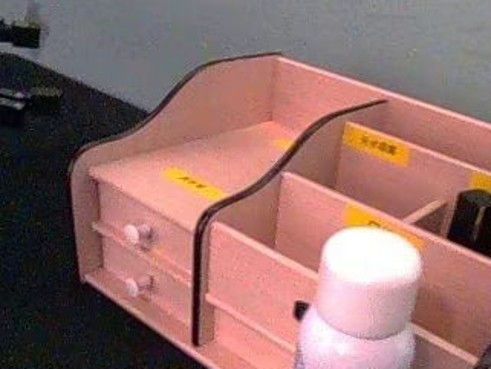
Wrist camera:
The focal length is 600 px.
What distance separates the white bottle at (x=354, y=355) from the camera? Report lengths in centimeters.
Around 21 cm
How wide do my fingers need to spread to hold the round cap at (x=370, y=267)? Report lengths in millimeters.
Around 34 mm
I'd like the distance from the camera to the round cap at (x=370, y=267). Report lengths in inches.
Around 8 in
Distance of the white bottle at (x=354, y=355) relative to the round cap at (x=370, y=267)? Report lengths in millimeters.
Around 33 mm
